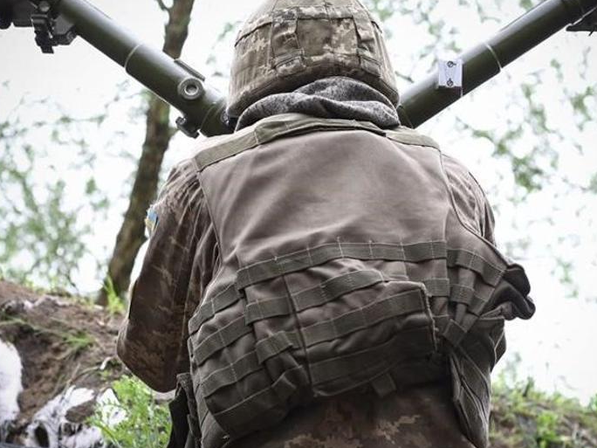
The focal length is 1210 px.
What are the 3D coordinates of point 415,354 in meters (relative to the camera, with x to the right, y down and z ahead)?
(0.25, 0.28, 2.62)

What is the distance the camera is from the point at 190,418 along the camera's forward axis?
2.91m

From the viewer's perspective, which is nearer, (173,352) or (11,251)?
(173,352)

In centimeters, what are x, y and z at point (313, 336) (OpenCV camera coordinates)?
(3, 24, 256)

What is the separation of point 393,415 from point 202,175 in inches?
28.4

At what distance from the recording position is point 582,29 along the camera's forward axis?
4.38 m

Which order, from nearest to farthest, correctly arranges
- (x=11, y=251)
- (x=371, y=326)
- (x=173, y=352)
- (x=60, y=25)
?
(x=371, y=326), (x=173, y=352), (x=60, y=25), (x=11, y=251)

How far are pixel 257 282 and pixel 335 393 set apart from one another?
0.29 metres

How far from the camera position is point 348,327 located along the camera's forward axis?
8.35 ft

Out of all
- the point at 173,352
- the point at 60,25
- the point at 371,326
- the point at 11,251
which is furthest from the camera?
the point at 11,251

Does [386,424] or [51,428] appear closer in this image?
[386,424]

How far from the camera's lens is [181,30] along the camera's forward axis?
769cm

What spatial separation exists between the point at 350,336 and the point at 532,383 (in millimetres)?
3741

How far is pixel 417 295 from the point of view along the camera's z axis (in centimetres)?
257

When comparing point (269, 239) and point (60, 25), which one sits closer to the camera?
point (269, 239)

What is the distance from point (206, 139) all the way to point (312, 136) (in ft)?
1.10

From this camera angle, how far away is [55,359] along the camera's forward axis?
17.8 ft

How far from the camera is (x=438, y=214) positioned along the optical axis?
2805 millimetres

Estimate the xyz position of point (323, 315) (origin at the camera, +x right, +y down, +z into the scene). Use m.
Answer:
(0.05, 0.19, 2.57)

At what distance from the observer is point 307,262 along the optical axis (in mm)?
2632

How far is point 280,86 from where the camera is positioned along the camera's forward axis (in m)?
3.11

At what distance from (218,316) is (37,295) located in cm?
342

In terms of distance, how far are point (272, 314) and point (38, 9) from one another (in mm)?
1952
